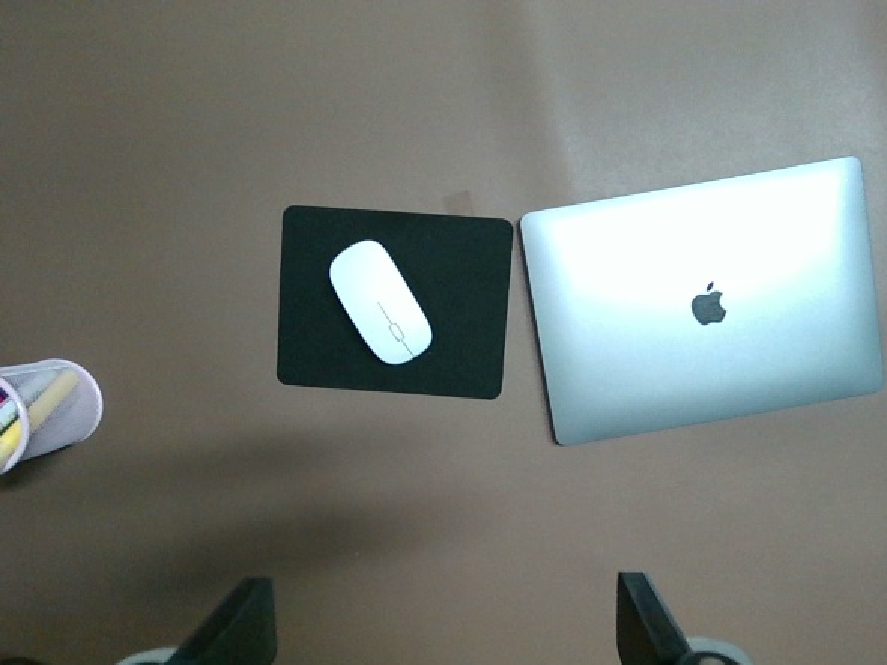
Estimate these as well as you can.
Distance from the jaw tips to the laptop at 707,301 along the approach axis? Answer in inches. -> 14.2 inches along the approach axis.
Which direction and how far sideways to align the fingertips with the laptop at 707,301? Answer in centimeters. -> Roughly 20.6 centimeters to the right.
